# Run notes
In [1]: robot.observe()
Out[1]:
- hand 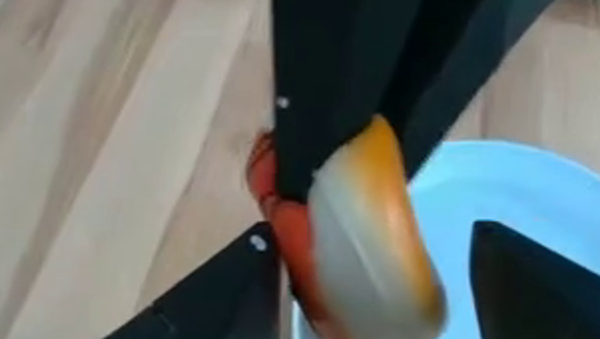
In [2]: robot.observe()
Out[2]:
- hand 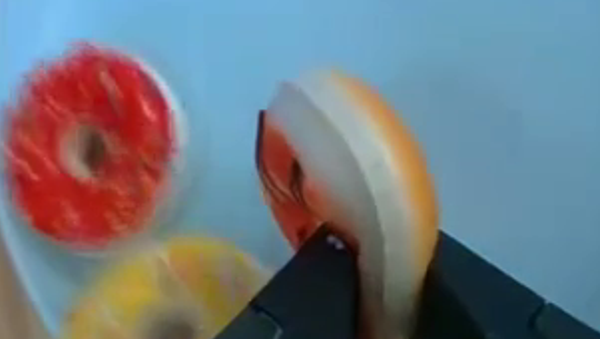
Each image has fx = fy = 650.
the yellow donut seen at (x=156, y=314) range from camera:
0.141 m
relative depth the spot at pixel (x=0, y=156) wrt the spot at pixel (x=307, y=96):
0.065 m
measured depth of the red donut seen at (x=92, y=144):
0.156 m
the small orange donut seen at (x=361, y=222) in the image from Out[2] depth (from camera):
0.090 m
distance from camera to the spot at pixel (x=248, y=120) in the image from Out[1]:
0.332 m
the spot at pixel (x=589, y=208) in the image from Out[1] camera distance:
0.311 m
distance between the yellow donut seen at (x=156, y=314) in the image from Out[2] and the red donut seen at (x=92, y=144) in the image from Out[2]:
0.044 m
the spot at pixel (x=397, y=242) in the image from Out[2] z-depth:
0.088 m
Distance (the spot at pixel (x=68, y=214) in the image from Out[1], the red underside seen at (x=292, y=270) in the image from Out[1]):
0.218 m
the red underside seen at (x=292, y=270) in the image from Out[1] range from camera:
0.100 m
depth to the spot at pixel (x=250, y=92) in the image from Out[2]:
0.157 m
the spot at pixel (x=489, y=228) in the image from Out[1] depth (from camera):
0.102 m
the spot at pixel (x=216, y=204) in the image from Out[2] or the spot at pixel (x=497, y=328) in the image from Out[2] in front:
The spot at pixel (x=497, y=328) in the image from Out[2]
